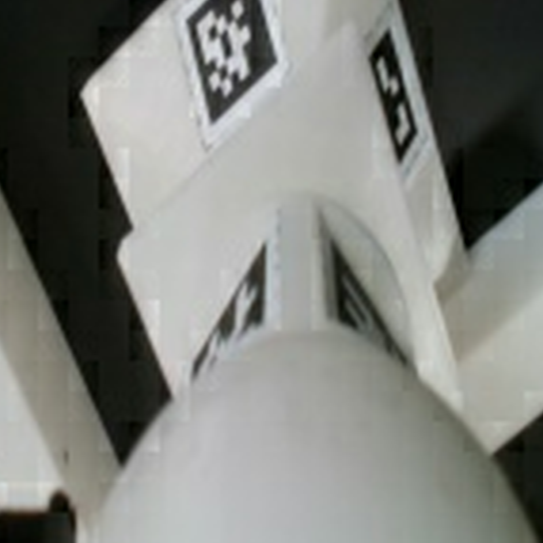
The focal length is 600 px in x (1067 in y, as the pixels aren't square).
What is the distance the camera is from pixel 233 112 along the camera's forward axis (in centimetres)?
15.9

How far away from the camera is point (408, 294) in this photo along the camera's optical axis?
130mm

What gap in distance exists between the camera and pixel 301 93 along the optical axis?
0.393 feet

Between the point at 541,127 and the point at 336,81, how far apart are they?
0.323ft

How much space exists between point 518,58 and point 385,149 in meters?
0.082

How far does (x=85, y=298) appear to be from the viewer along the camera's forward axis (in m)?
0.194

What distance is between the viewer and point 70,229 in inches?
7.42

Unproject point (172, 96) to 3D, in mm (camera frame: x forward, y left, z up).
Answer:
(167, 28, 28)

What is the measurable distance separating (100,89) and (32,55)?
2.3cm

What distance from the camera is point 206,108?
161 mm

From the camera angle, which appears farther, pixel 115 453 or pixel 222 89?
pixel 115 453

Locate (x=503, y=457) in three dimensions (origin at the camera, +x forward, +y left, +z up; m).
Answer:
(0.215, -0.081, -0.037)

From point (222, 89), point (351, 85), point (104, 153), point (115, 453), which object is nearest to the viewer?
point (351, 85)

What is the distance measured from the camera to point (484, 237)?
0.195 m

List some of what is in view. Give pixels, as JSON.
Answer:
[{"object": "bulb", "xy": [301, 499]}]

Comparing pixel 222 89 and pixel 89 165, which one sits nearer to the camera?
pixel 222 89

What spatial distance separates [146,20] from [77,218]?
0.139 ft

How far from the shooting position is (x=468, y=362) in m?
0.171
